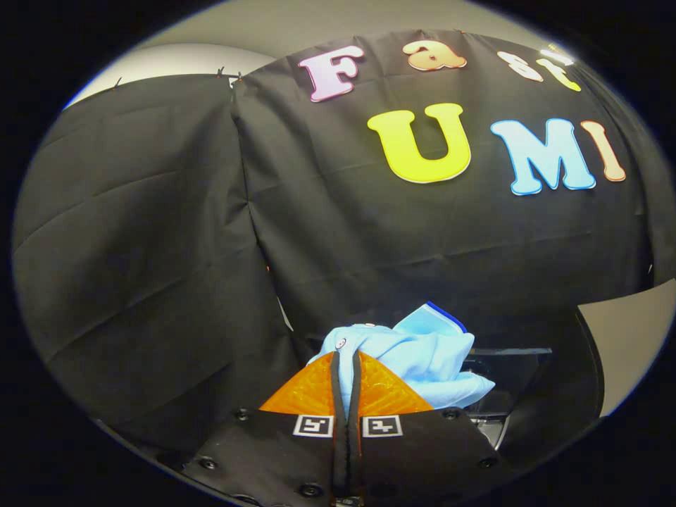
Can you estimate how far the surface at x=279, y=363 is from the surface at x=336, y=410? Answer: Somewhere around 0.720 meters.
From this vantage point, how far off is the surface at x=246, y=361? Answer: Looks like 0.601 meters.
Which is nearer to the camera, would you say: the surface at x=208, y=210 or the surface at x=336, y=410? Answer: Pretty sure it's the surface at x=336, y=410.
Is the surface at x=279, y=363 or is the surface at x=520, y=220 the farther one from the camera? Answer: The surface at x=279, y=363 sits farther back.
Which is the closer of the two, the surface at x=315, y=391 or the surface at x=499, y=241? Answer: The surface at x=315, y=391 is nearer the lens.
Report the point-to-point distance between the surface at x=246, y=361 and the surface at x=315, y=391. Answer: Just about 0.663 meters.
